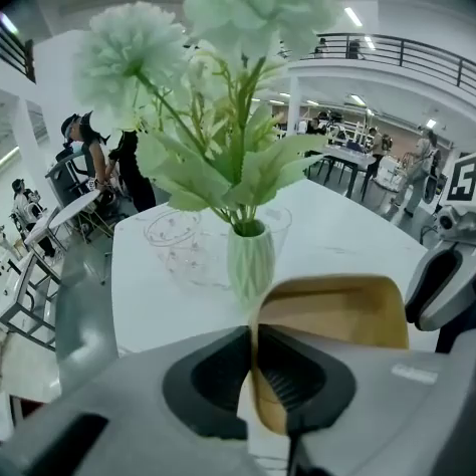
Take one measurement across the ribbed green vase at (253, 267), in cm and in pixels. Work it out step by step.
True size ≈ 4.7 cm
Edge pixels: (227, 267), (274, 267)
Size in the image = 274 − 227 = 47 px
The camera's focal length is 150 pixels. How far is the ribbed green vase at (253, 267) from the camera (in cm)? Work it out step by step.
Distance from the camera = focal length × true size / size in the image = 150 × 4.7 / 47 = 15.0 cm
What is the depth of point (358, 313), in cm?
14.0
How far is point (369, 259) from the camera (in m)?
0.265
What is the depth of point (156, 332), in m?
0.177
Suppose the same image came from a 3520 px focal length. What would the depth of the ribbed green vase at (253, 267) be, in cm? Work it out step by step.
Distance from the camera = focal length × true size / size in the image = 3520 × 4.7 / 47 = 352.0 cm
